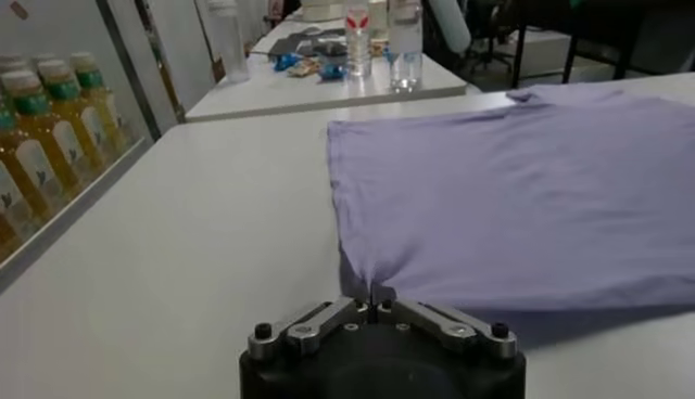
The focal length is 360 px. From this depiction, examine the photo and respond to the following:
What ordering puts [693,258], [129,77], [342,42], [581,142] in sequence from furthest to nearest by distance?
[129,77]
[342,42]
[581,142]
[693,258]

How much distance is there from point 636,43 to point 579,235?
8.395 feet

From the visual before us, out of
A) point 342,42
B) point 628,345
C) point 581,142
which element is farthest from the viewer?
point 342,42

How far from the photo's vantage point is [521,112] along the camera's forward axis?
0.571m

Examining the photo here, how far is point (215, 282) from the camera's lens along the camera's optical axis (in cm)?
31.4

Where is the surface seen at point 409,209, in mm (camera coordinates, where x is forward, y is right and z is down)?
(373, 65, 5)

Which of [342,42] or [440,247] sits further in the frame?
[342,42]

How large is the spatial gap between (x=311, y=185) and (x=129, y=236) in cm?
20.8

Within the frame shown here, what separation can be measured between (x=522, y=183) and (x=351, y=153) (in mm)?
223

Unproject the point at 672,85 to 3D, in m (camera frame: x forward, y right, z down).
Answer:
(0.622, 0.569, -0.210)

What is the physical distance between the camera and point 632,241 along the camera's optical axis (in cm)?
30.8

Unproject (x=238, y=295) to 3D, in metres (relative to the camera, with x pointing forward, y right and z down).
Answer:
(0.299, -0.092, 0.076)

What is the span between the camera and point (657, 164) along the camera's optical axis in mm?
409

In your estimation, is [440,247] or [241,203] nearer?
[440,247]

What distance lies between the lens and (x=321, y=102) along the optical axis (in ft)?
2.385

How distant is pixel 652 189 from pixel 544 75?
3.523 meters

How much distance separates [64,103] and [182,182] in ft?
1.092

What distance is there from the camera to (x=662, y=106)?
54.0cm

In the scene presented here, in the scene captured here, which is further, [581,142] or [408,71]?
[408,71]

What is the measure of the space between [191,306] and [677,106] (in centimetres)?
71.1

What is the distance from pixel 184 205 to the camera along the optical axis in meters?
0.430

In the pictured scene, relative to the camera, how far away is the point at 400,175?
43.9 cm

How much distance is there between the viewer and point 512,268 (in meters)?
0.292
